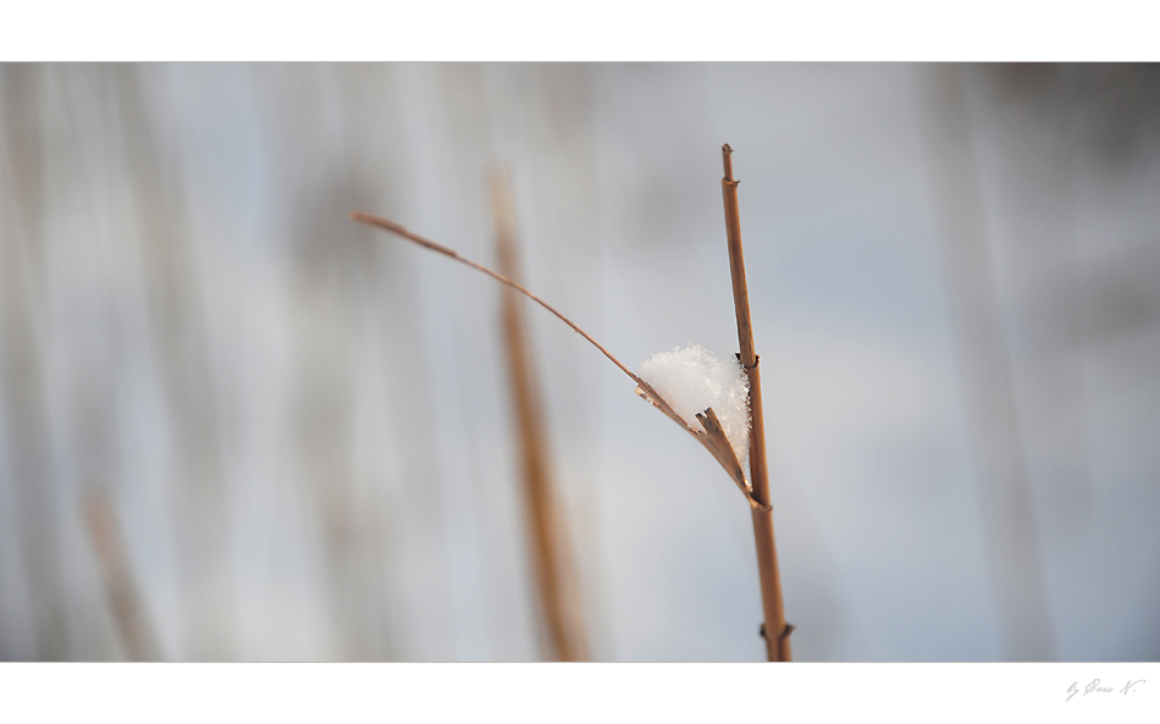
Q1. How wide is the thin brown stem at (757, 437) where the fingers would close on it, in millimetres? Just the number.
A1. 3

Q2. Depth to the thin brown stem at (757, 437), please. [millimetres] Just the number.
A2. 143

